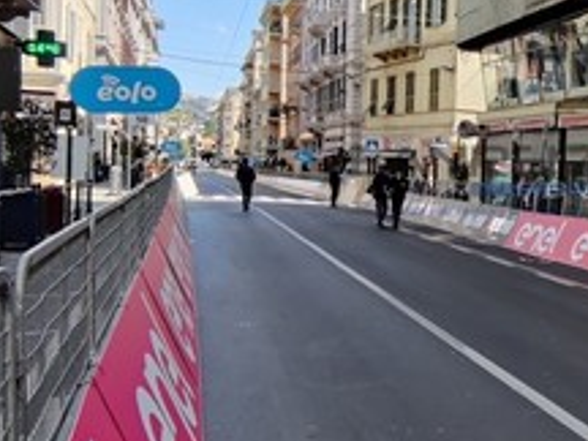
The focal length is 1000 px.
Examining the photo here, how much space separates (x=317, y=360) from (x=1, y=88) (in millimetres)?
8872

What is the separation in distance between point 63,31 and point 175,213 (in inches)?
939

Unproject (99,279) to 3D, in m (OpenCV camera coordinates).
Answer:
(-1.14, 0.36, 6.66)

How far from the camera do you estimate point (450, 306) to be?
12251 mm

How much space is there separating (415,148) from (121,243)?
130 ft

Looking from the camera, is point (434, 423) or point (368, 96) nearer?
point (434, 423)

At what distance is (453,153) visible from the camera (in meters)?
41.7

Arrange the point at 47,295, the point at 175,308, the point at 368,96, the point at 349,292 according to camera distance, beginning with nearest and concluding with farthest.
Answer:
the point at 47,295, the point at 175,308, the point at 349,292, the point at 368,96

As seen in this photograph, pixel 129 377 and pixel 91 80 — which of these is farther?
pixel 91 80

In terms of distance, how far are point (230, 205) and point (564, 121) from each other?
13.5m

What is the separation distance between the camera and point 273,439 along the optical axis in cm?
676

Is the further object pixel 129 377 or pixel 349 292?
pixel 349 292

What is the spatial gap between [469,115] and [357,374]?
35.1 m

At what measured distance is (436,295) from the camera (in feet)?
43.3

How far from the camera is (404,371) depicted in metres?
8.63

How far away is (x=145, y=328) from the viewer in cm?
640

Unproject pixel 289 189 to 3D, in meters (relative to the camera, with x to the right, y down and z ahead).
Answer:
(-0.02, -1.60, 52.62)

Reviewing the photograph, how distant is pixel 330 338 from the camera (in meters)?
10.3

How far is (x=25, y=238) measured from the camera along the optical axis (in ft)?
55.8

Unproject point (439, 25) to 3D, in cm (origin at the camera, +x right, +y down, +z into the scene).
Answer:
(636, -855, 4366)

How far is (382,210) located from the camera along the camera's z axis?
25.9 meters

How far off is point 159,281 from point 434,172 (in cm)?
3608

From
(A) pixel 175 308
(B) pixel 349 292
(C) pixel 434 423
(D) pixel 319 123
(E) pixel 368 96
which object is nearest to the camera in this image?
(C) pixel 434 423
